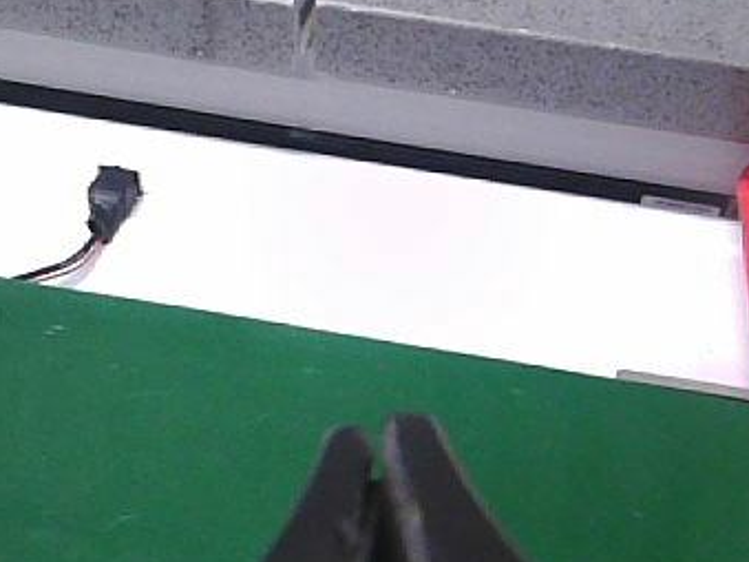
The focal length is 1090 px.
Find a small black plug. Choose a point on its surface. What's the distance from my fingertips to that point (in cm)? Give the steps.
Where the fingertips would meet: at (398, 510), depth: about 11.7 cm
Small black plug: at (115, 191), depth: about 51.3 cm
Ahead = object depth - fingertip depth = 51.3 - 11.7 = 39.6 cm
Right of the fingertips: about -12.3 cm
Down from the fingertips: about -4.1 cm
Total distance = sqrt(ahead^2 + right^2 + down^2) = sqrt(39.6^2 + (-12.3)^2 + (-4.1)^2) = 41.7 cm
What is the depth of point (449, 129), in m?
0.543
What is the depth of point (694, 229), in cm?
53.4
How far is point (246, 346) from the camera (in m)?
0.375
